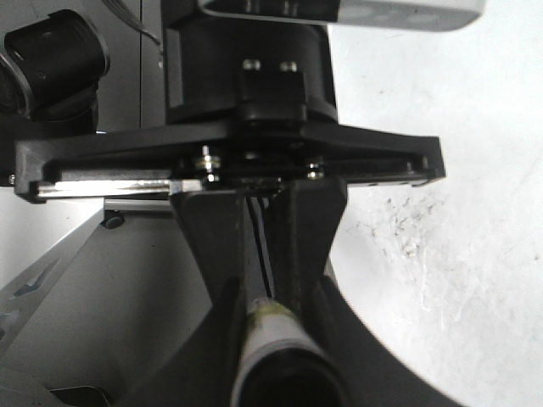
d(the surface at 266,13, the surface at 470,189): 8.7 inches
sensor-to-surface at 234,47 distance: 5.6 inches
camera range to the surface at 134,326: 45.8 inches
